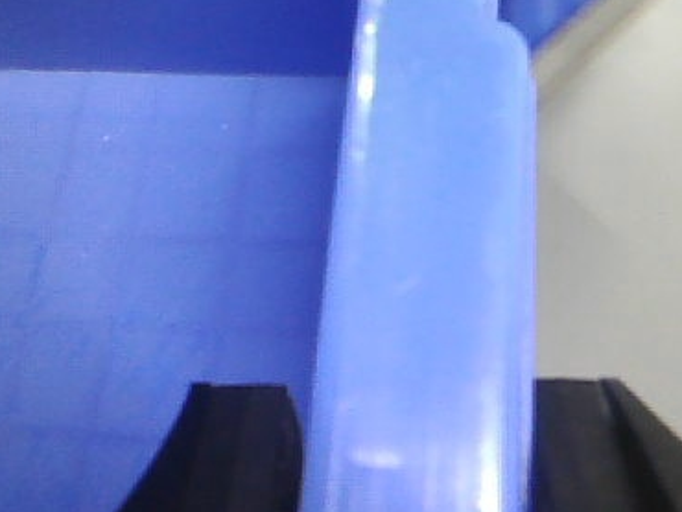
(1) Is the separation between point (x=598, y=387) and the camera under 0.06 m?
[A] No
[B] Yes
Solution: [A]
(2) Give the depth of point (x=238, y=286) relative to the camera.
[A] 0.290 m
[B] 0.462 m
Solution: [A]
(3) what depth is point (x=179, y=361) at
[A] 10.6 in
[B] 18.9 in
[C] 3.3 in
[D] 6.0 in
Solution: [A]
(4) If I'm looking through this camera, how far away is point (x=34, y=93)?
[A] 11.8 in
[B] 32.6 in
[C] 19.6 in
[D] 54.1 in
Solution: [A]
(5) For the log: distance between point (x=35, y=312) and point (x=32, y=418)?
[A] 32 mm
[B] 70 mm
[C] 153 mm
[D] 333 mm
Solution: [A]
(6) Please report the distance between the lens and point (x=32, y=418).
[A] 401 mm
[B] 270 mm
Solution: [B]
